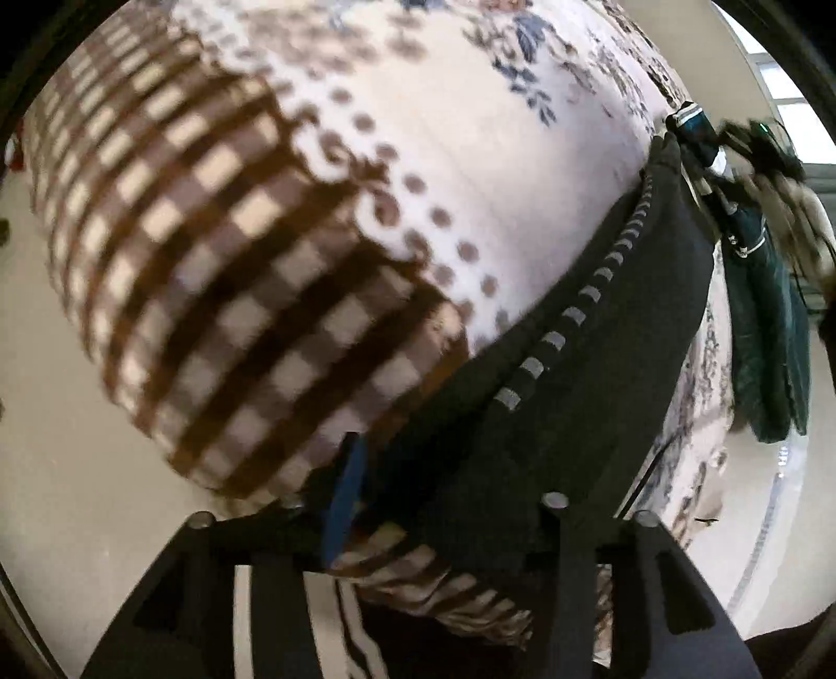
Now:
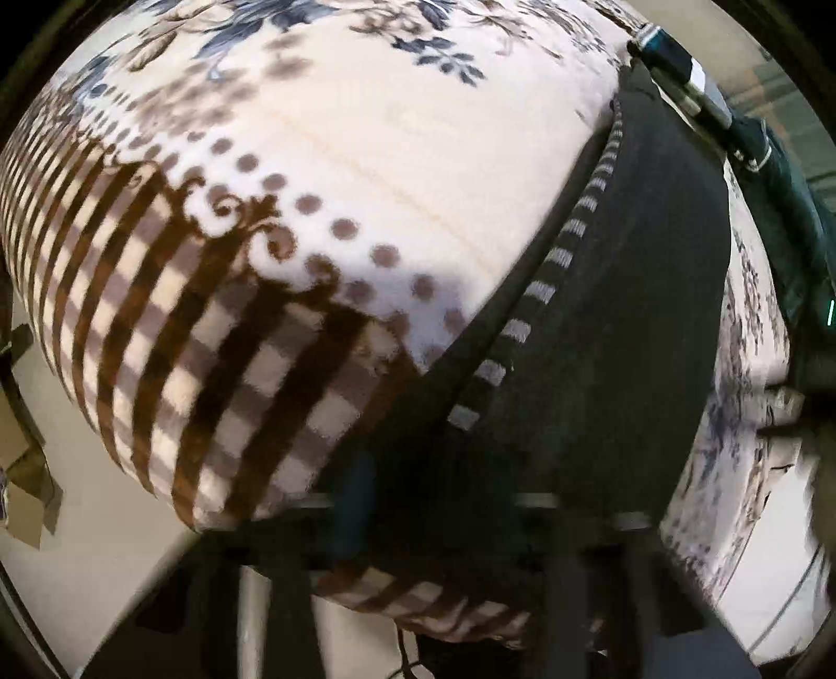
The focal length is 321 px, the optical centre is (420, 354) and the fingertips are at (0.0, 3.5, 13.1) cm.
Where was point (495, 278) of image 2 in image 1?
[535, 296]
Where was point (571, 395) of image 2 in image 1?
[574, 410]
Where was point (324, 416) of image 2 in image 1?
[389, 376]
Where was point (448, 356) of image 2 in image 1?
[495, 348]
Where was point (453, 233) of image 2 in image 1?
[516, 249]
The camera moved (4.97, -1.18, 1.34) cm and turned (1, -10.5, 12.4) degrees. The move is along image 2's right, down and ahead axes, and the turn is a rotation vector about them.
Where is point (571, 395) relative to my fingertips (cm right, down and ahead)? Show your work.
In image 1: (574, 410)
Lens distortion: too large to triangulate
Depth ≈ 12.9 cm
Right of the camera ≈ 6.7 cm
Down from the camera ≈ 1.8 cm
From the fingertips = (right, down, depth) − fingertips = (6.7, 1.8, 12.9) − (0.0, 3.5, 13.1) = (6.7, -1.7, -0.2) cm
Between the fingers? no
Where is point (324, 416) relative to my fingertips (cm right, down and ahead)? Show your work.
In image 1: (389, 376)
Lens distortion: small
Corrected for the turn = (389, 376) rotated by (-1, 10.5, -12.4) degrees = (454, 381)
Parallax in x = 454 − 324 = 130 px
Pixels from centre = 454 − 420 = 34 px
Depth = (focal length × move right − pixels from centre × move ahead) / parallax = (321 × 4.97 − 34 × 1.34) / 130 = (1595.37 − 45.56) / 130 = 1549.81 / 130 = 11.9 cm
Right of the camera ≈ -3.7 cm
Down from the camera ≈ 2.4 cm
From the fingertips = (right, down, depth) − fingertips = (-3.7, 2.4, 11.9) − (0.0, 3.5, 13.1) = (-3.7, -1.1, -1.2) cm
Between the fingers? maybe
